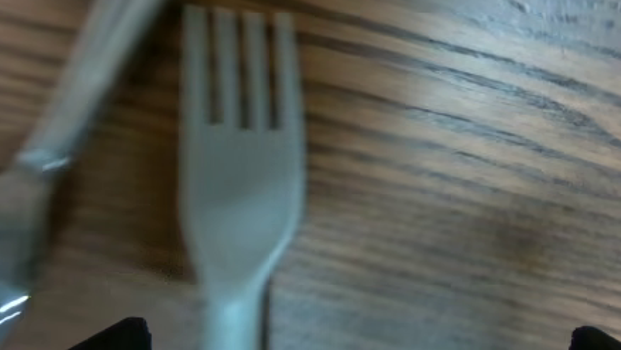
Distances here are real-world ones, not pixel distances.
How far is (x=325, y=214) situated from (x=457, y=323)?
4.3 cm

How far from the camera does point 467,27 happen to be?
0.301 feet

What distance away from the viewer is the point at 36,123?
106 mm

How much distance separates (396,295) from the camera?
109mm

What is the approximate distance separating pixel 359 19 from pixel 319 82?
0.050 ft

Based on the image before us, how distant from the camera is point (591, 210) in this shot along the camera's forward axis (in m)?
0.099

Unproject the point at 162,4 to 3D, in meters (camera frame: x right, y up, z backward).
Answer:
(-0.030, 0.034, -0.097)

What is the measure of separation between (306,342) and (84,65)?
80mm

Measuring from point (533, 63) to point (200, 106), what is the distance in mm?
71

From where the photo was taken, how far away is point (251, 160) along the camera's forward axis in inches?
4.07

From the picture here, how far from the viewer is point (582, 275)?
103 millimetres

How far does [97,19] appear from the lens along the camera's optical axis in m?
0.099

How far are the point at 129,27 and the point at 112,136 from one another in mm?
24

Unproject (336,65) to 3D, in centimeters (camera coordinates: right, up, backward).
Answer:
(0.6, 2.3, -9.6)

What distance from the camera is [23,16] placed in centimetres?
10.0

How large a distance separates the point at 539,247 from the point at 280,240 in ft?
0.198

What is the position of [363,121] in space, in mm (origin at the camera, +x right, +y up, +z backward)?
(12, 12, -99)

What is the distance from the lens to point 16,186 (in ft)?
0.348
